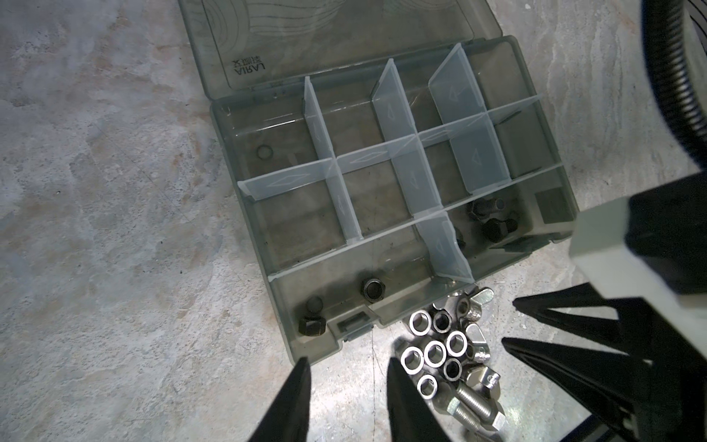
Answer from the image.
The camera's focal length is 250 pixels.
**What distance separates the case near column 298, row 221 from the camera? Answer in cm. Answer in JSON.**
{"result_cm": 23.4}

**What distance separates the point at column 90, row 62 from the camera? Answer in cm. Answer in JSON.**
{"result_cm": 21.3}

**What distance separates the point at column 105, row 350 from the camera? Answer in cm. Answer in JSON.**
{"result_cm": 19.5}

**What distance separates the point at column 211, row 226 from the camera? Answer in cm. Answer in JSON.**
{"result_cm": 22.0}

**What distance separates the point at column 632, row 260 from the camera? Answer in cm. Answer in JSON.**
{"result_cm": 9.4}

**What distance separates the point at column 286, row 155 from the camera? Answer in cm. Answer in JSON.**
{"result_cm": 23.7}

